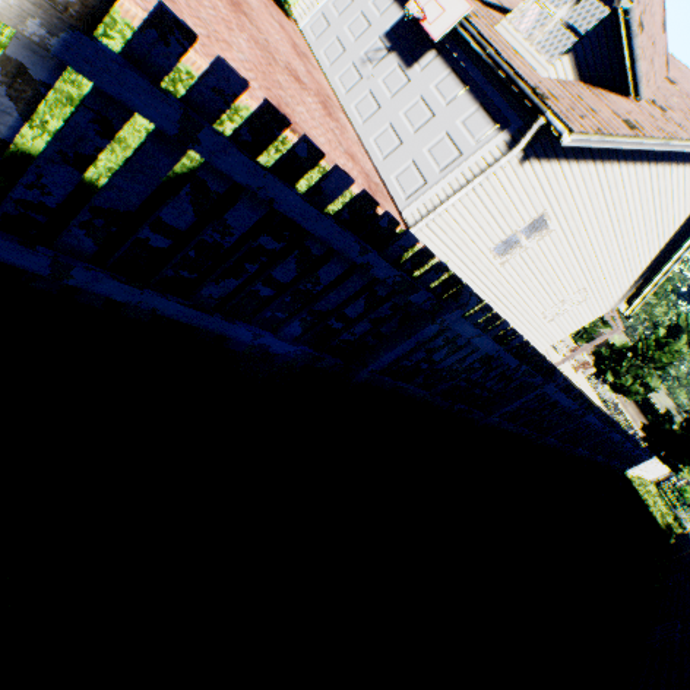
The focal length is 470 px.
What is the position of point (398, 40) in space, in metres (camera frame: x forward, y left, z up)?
(11.90, -1.41, 7.87)

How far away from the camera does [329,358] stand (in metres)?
3.22

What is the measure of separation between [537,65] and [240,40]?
5.95 metres

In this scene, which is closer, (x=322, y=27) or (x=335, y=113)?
(x=335, y=113)

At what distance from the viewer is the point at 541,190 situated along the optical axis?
991cm

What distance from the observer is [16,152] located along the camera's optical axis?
2.42 meters

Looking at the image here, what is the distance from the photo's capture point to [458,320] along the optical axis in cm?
334

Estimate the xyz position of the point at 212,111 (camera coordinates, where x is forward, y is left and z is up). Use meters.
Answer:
(1.64, 0.45, 0.80)

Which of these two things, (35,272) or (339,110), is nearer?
(35,272)

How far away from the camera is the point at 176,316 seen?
238cm

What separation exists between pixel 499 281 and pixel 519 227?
2020 millimetres

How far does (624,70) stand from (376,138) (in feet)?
18.1

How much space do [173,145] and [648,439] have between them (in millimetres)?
45672

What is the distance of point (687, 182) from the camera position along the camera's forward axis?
11.3 meters

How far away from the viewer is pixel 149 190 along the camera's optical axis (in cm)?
182

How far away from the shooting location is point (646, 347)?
127 ft

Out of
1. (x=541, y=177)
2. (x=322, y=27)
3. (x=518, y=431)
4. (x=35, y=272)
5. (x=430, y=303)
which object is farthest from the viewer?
(x=322, y=27)

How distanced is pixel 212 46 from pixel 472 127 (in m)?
5.58

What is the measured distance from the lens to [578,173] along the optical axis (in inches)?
386

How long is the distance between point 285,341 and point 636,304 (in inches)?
660

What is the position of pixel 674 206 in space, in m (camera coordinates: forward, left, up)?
(12.09, -9.02, 3.79)

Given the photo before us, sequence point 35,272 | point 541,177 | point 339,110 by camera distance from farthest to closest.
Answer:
point 339,110 > point 541,177 > point 35,272

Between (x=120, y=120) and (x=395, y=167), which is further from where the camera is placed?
(x=395, y=167)
